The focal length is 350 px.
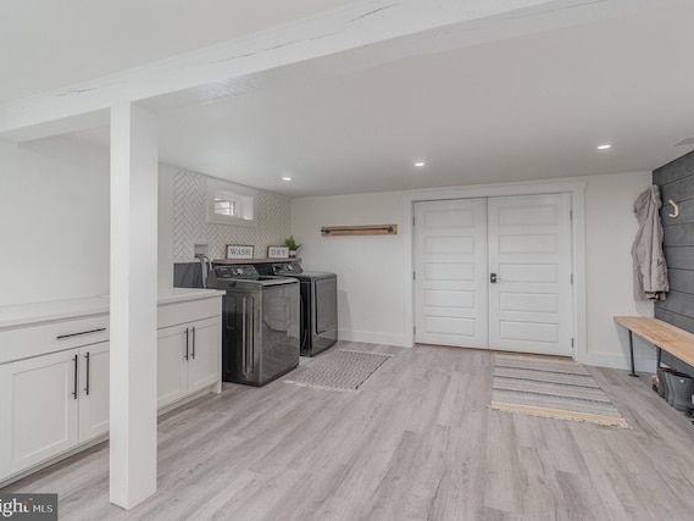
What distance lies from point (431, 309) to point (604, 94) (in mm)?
3263

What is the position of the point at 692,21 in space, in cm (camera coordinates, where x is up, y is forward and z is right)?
(90, 124, 129)

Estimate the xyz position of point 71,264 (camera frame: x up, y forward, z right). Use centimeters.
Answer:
(-3, 274, -208)

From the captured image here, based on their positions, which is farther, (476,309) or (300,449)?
(476,309)

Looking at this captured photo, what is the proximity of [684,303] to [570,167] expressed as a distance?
1.60m

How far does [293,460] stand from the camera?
210 cm

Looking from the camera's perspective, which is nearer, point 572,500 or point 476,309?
point 572,500

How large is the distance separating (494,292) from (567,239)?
1.03 m

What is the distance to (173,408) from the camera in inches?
112

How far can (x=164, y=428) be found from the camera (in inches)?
99.0

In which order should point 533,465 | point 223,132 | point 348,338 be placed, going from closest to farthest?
point 533,465
point 223,132
point 348,338

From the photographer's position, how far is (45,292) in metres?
2.60

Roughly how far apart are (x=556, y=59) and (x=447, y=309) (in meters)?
3.48

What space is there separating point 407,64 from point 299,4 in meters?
0.58

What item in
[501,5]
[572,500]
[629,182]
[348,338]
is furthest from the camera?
[348,338]

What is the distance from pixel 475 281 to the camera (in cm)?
443

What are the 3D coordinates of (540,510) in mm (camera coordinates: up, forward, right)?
(-1201, 1626, 934)

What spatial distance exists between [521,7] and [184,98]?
1434 millimetres

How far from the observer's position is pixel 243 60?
4.73 ft

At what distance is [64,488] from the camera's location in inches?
74.7

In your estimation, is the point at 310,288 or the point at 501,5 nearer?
the point at 501,5

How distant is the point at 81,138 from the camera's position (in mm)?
2714

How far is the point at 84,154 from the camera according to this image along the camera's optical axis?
112 inches
